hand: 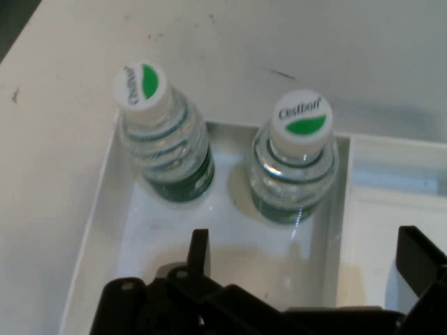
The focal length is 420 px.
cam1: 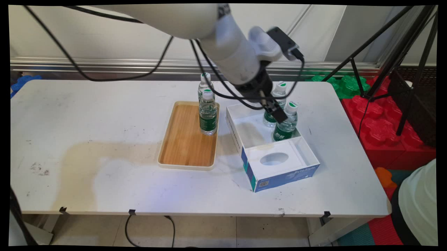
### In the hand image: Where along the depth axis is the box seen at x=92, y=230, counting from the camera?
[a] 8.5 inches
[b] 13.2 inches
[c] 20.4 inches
[b] 13.2 inches

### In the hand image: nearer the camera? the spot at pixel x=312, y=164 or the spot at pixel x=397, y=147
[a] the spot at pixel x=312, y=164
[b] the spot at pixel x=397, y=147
[a] the spot at pixel x=312, y=164

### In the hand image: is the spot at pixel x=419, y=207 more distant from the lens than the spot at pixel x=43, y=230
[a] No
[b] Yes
[a] No

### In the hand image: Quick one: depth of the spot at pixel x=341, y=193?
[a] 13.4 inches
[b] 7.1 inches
[a] 13.4 inches

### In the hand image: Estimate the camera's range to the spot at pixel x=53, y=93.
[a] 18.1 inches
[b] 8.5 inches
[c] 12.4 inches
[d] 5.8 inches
[a] 18.1 inches

